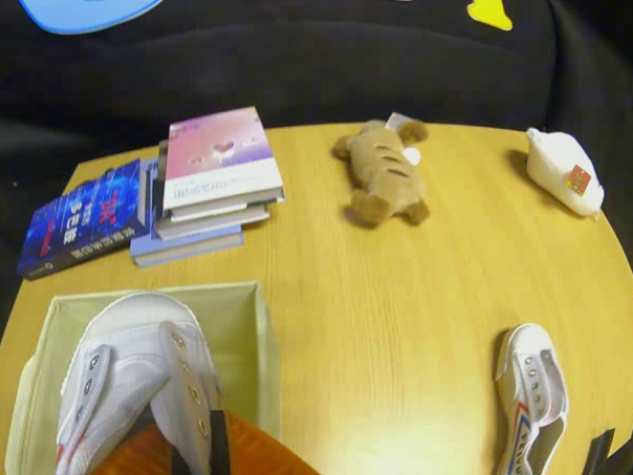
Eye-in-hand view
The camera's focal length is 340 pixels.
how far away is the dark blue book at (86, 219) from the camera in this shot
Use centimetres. Around 43.0 cm
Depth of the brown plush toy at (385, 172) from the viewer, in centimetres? Around 47.9 cm
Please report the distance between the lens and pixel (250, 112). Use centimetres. Around 54.8 cm
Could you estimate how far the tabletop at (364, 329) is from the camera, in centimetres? Around 39.0 cm
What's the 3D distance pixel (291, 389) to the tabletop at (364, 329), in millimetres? Around 115 mm
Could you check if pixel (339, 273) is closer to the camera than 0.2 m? No
